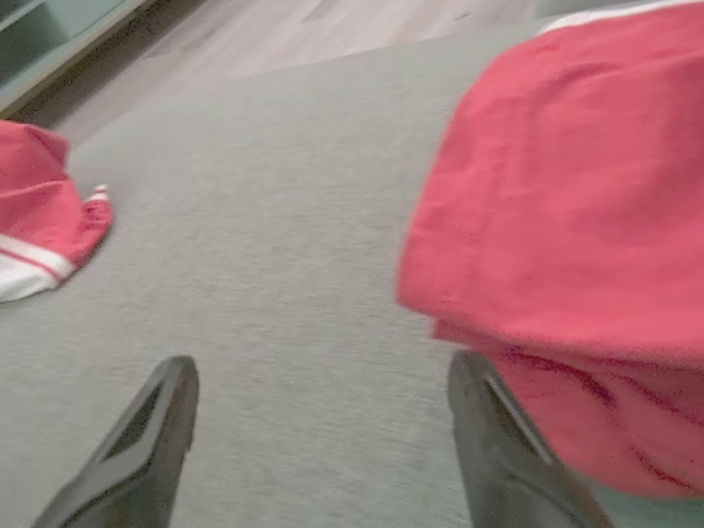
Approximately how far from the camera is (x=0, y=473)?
0.255m

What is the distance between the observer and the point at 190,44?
2.186 meters

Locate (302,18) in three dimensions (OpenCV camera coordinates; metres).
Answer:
(-0.149, -0.724, 1.909)

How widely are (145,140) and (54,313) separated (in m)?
0.197

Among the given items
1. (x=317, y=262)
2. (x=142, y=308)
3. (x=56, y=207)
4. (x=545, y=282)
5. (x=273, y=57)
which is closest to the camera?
(x=545, y=282)

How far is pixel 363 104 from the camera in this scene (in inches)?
14.59

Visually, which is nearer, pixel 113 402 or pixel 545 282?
pixel 545 282

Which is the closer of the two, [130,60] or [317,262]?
[317,262]

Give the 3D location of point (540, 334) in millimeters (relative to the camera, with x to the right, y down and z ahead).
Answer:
(38, 15, 129)

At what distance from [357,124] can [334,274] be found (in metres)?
0.125

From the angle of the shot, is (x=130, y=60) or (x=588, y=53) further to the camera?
(x=130, y=60)

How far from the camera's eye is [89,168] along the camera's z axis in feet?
1.579

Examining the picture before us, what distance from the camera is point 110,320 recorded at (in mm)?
299

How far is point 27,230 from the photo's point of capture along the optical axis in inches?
14.79

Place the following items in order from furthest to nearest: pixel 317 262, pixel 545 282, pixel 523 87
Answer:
pixel 317 262
pixel 523 87
pixel 545 282

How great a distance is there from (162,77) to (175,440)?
2133mm

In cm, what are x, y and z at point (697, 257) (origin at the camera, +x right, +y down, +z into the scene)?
(7.6, -0.1, 14.2)

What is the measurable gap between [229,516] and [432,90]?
247 millimetres

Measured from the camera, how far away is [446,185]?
6.68 inches

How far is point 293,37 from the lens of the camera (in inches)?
71.66

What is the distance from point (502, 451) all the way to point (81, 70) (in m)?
2.816

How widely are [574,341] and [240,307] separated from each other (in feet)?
0.541

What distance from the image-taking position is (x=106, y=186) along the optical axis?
17.12 inches
